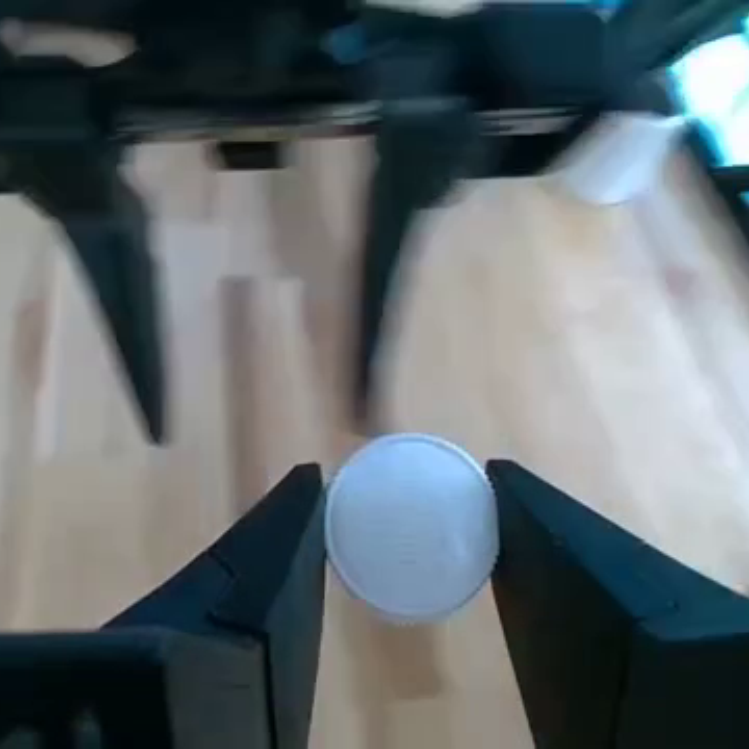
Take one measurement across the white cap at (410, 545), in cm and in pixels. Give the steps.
Real size ≈ 2.7 cm
Endpoints: (410, 433), (410, 623)
Apparent size = 623 − 433 = 190 px
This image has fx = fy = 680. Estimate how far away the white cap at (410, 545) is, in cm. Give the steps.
Distance = focal length × real size ÷ apparent size = 680 × 2.7 ÷ 190 = 9.7 cm
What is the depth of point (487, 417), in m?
0.372
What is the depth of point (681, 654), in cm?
5.3
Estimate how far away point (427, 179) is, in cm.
18.1
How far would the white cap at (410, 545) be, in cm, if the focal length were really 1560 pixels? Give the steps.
Distance = focal length × real size ÷ apparent size = 1560 × 2.7 ÷ 190 = 22.2 cm
